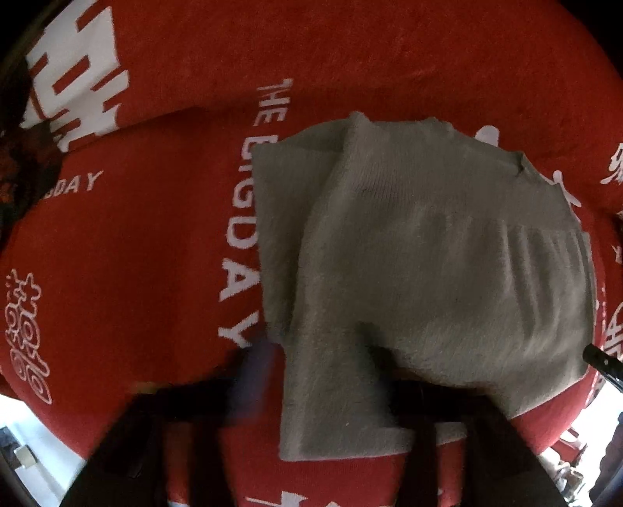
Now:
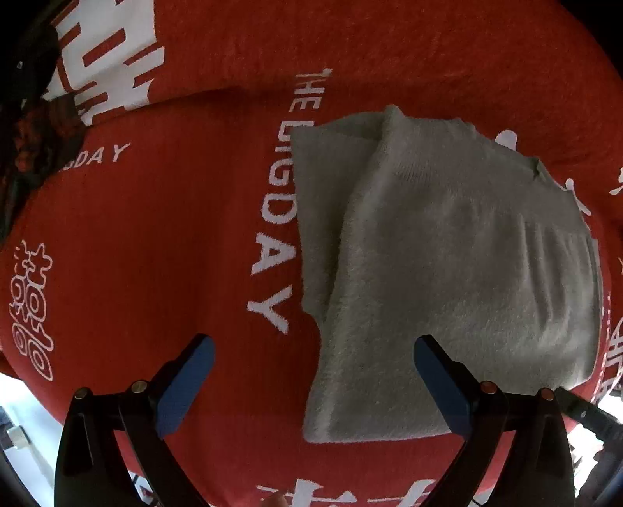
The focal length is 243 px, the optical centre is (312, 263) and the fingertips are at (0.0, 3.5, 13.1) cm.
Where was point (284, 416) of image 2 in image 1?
[262, 436]
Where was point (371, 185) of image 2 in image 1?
[330, 205]
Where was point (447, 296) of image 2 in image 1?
[417, 317]
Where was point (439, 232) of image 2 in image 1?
[407, 248]
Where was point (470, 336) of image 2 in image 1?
[445, 354]
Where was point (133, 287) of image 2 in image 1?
[112, 316]
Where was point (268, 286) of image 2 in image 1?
[236, 312]
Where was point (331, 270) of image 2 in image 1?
[290, 299]
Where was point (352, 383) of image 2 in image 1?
[320, 407]
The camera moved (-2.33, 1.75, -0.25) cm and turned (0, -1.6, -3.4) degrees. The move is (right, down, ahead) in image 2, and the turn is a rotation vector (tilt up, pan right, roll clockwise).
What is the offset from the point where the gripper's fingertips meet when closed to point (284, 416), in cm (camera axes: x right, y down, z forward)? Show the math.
Match in image 1: (262, 436)
Lens distortion: too large to triangulate
Depth ≈ 16.4 cm
Right of the camera ≈ -2.2 cm
Down from the camera ≈ 12.2 cm
From the fingertips = (right, down, depth) - fingertips = (-2.2, 12.2, 16.4) - (0.0, 3.5, 13.1) = (-2.2, 8.7, 3.3) cm
Between the fingers? no
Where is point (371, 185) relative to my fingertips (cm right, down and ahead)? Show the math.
Match in image 1: (330, 205)
Lens distortion: too large to triangulate
Depth ≈ 17.2 cm
Right of the camera ≈ 4.5 cm
Down from the camera ≈ -5.8 cm
From the fingertips = (right, down, depth) - fingertips = (4.5, -5.8, 17.2) - (0.0, 3.5, 13.1) = (4.5, -9.3, 4.1) cm
Between the fingers? no
